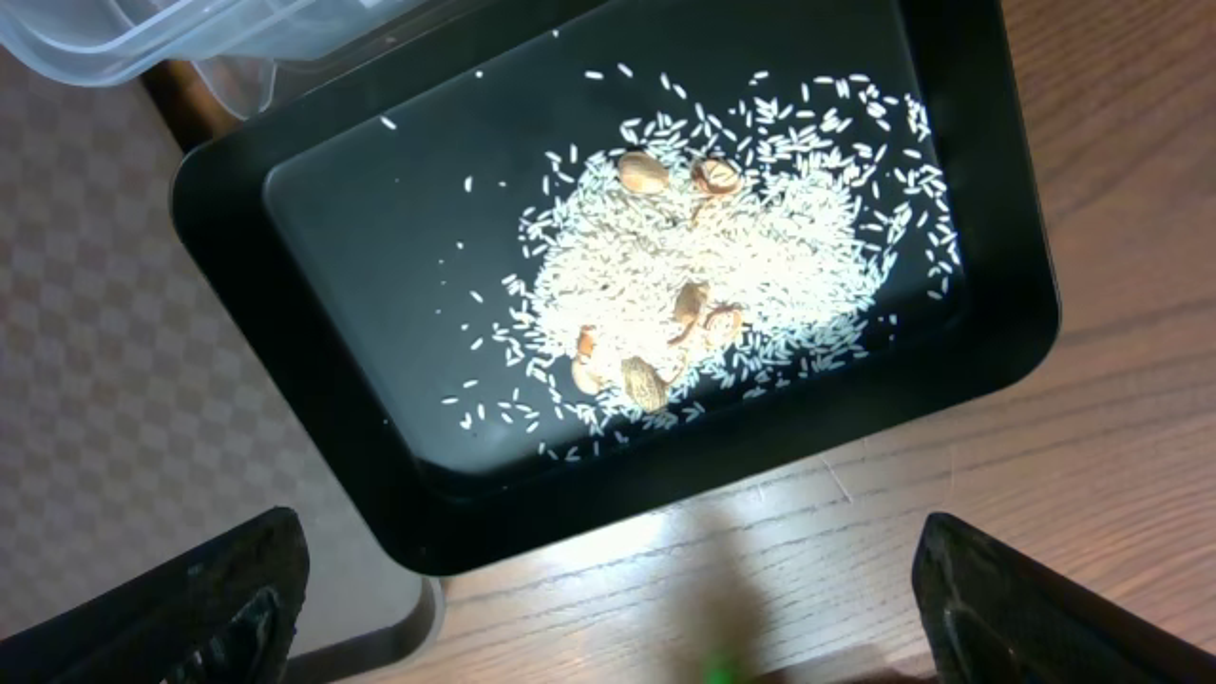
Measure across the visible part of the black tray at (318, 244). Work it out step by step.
Real size ≈ 26.9 cm
Edge pixels: (263, 360), (1014, 103)
Size in pixels = √((1014 − 263)² + (360 − 103)²) = 794 px
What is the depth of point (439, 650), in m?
0.328
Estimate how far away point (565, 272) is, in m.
0.248
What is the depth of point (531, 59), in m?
0.223
